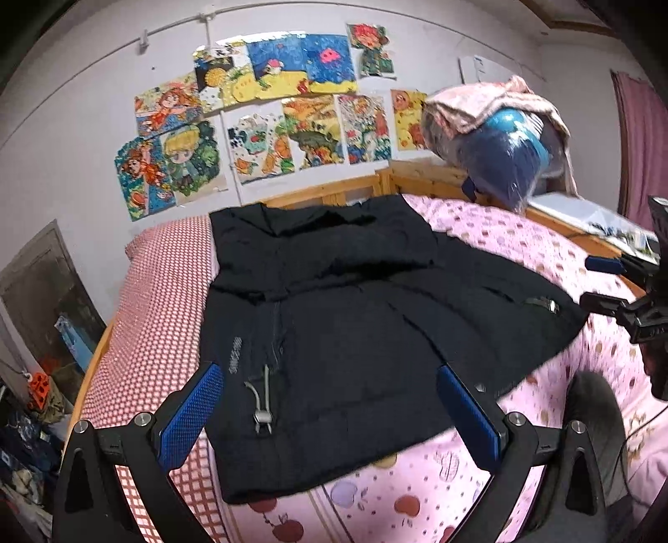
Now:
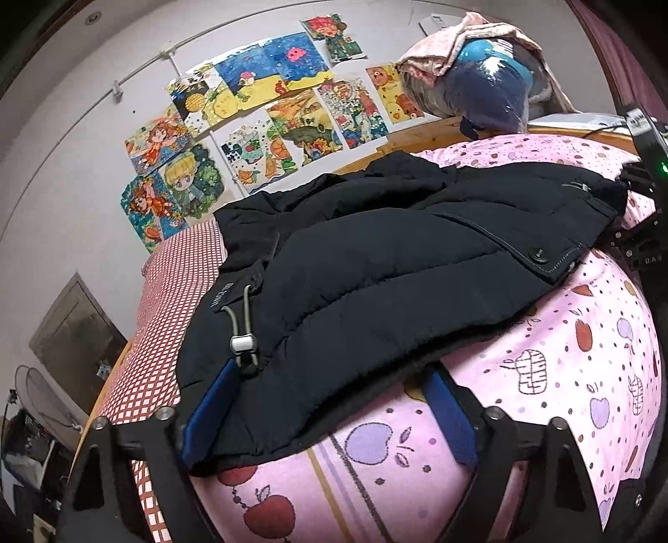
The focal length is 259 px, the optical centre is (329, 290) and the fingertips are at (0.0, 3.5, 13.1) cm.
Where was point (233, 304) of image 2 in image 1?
[256, 383]
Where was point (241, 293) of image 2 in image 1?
[262, 373]
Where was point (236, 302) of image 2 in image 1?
[259, 382]
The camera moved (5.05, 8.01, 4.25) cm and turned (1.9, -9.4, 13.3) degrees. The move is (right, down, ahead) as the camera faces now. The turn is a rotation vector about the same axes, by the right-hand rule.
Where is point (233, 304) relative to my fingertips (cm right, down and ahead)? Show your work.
Match in image 1: (256, 383)
Lens distortion: too large to triangulate
Depth ≈ 14.4 cm
Right of the camera ≈ -5.6 cm
Down from the camera ≈ 0.8 cm
From the fingertips = (right, down, depth) − fingertips = (-5.6, 0.8, 14.4) − (0.0, 3.5, 13.1) = (-5.6, -2.7, 1.3) cm
Is that point where the fingertips would close? no
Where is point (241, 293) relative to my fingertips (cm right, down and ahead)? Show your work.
Match in image 1: (262, 373)
Lens distortion: too large to triangulate
Depth ≈ 14.7 cm
Right of the camera ≈ -5.2 cm
Down from the camera ≈ 0.1 cm
From the fingertips = (right, down, depth) − fingertips = (-5.2, 0.1, 14.7) − (0.0, 3.5, 13.1) = (-5.2, -3.4, 1.6) cm
Is that point where the fingertips would close? no
